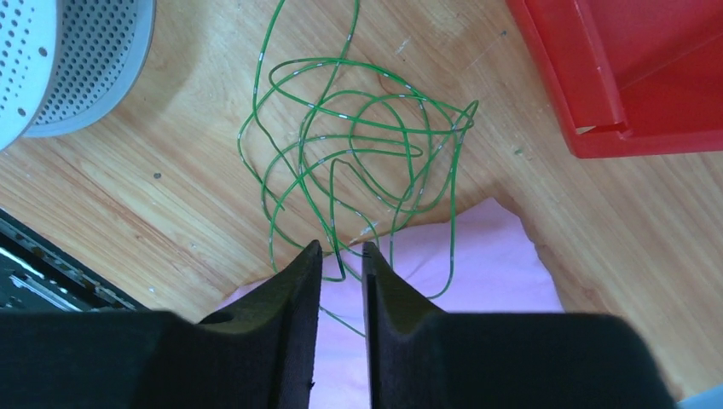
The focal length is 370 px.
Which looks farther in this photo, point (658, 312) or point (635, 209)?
point (658, 312)

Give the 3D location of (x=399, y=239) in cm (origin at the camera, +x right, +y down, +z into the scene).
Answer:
(2.5, 2.3, 22.5)

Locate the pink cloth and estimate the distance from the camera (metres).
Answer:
(477, 273), 0.214 metres

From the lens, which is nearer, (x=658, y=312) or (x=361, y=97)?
(x=361, y=97)

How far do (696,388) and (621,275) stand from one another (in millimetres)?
140

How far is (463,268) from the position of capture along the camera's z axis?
0.695 ft

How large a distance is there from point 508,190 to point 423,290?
8.2 cm

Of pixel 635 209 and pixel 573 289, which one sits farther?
pixel 573 289

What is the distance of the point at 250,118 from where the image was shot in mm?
214

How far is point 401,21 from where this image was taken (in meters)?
0.190

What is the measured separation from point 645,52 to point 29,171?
0.375m

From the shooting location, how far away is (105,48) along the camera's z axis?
20.3 centimetres

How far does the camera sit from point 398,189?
23.2cm

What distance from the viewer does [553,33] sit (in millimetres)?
157

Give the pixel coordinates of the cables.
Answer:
(368,129)

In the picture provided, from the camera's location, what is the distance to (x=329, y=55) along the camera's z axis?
20.0cm

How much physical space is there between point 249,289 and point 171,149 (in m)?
0.108

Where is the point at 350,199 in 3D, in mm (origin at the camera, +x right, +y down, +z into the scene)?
(-5, -2, 237)

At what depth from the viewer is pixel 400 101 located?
0.682ft
